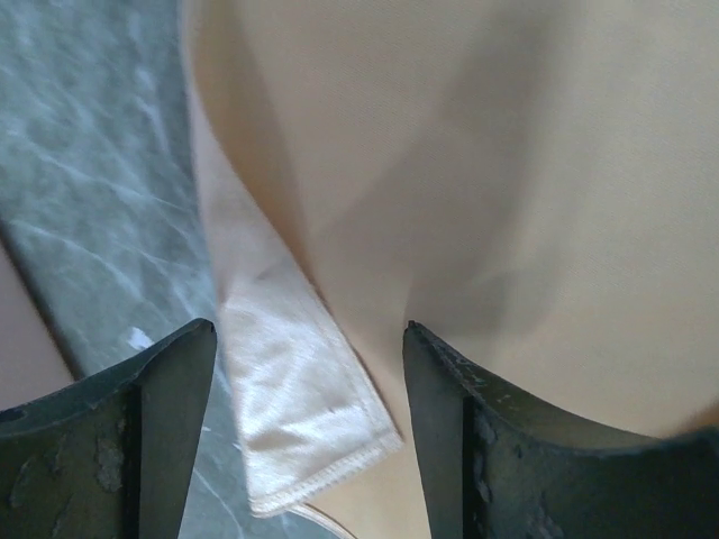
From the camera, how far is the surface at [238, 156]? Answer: 5.8 inches from the camera.
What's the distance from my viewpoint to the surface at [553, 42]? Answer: It's 4.4 inches away.
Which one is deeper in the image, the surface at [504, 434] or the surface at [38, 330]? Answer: The surface at [38, 330], it's more distant.
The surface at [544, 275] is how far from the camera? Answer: I'd estimate 5.3 inches.
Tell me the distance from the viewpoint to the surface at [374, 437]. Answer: Roughly 7.1 inches.
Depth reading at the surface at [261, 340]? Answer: I'd estimate 6.5 inches.
